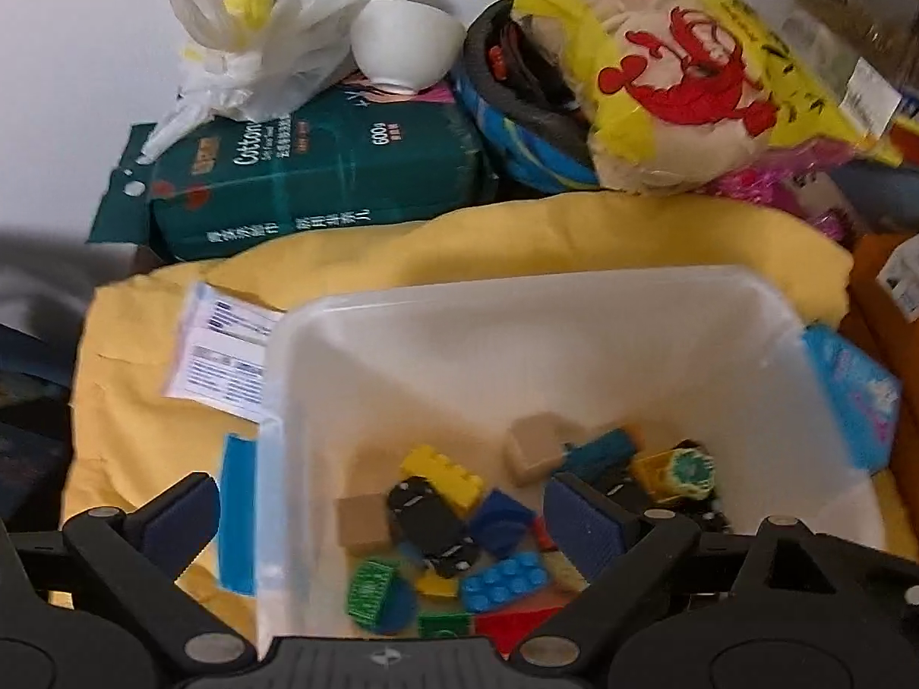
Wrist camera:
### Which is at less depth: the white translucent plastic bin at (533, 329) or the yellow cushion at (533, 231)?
the white translucent plastic bin

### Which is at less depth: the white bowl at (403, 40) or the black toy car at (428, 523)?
the black toy car

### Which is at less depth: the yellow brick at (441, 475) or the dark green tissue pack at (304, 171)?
the yellow brick

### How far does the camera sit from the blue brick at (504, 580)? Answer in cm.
about 30.3 cm

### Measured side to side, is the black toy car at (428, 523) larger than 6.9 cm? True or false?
false

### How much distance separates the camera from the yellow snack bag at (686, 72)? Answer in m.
about 0.312 m

